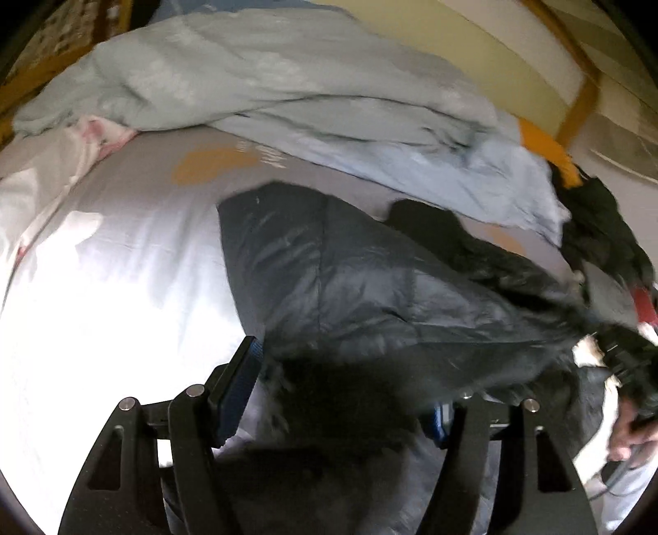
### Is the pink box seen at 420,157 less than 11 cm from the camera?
Can't see any pink box.

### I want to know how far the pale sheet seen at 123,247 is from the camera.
20.8 cm.

